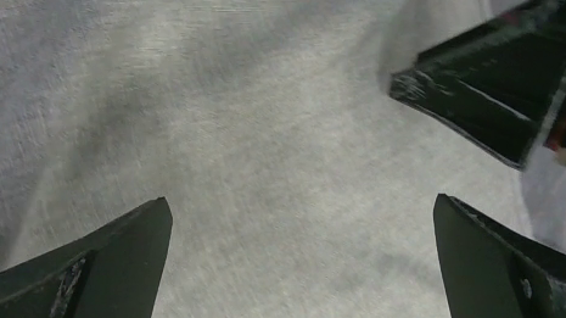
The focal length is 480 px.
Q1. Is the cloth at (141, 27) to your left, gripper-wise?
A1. yes

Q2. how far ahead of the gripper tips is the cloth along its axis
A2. 2.6in

